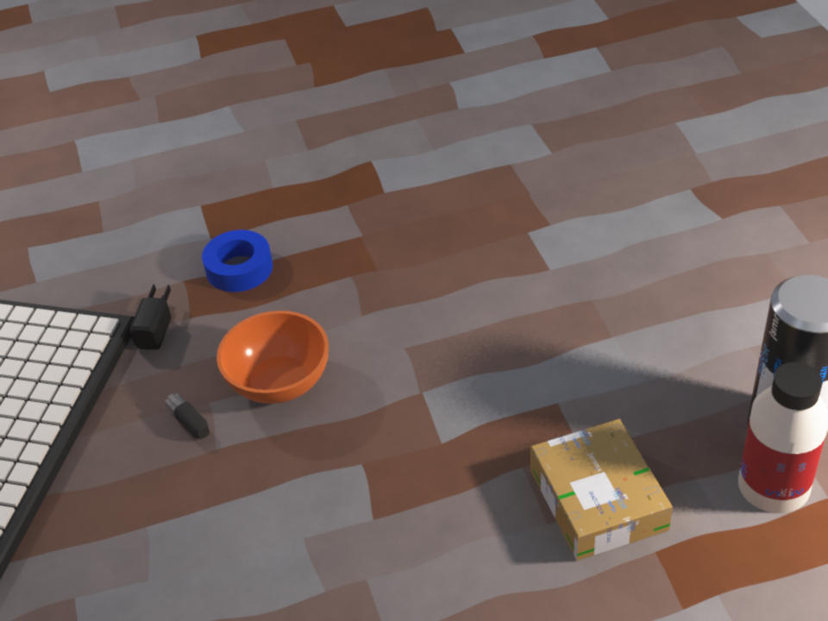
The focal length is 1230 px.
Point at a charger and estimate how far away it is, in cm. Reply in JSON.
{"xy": [151, 321], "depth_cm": 98.5}
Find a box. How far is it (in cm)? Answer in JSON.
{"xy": [599, 489], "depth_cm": 83.8}
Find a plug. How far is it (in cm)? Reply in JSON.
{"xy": [187, 416], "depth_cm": 92.8}
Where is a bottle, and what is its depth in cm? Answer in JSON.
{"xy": [784, 440], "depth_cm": 79.6}
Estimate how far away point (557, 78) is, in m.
1.231
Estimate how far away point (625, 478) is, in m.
0.843
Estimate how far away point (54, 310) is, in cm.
102.0
